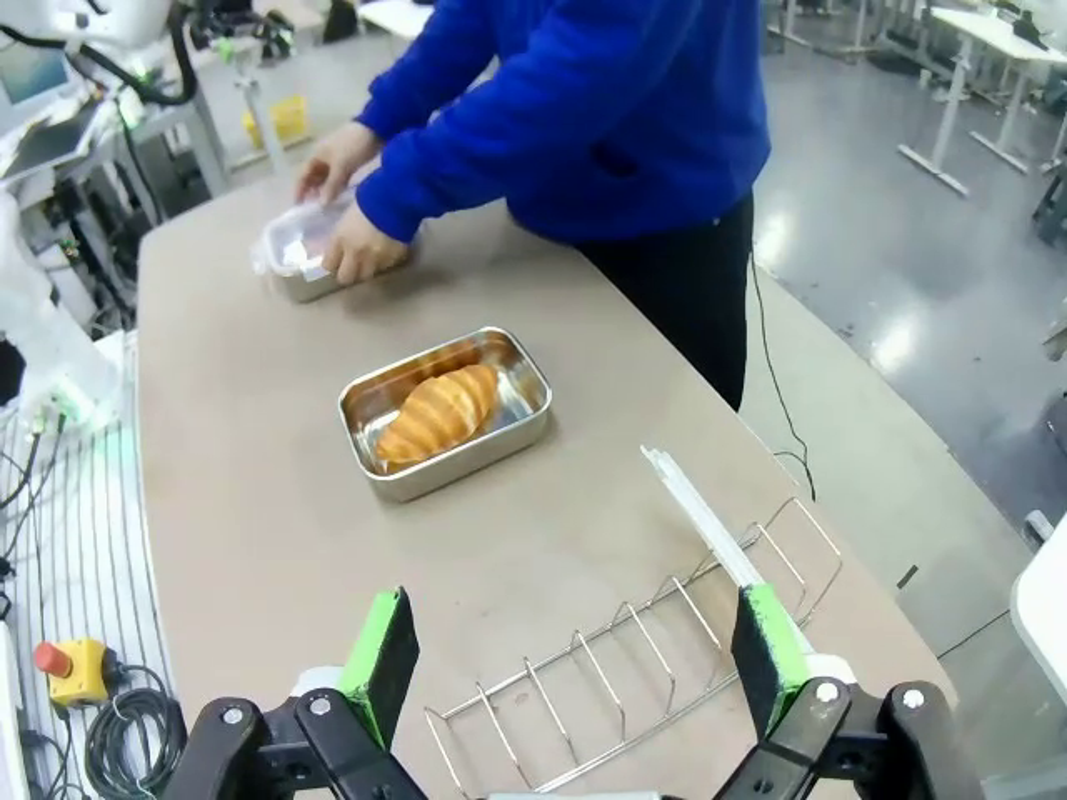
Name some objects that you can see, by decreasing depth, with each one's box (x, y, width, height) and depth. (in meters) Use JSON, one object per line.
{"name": "white desk", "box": [767, 0, 102, 55], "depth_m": 3.914}
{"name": "yellow plastic bin", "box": [242, 95, 66, 55], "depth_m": 2.956}
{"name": "white desk", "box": [65, 90, 163, 135], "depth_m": 1.820}
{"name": "stainless steel tray", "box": [272, 268, 71, 35], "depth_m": 0.710}
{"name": "stainless steel tray", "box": [338, 327, 214, 175], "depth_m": 0.580}
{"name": "croissant", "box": [375, 363, 123, 104], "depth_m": 0.558}
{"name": "red emergency stop button", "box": [33, 642, 40, 36], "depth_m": 0.482}
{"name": "coiled black cable", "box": [85, 665, 102, 135], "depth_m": 0.478}
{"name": "metal wire rack", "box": [425, 497, 419, 303], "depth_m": 0.477}

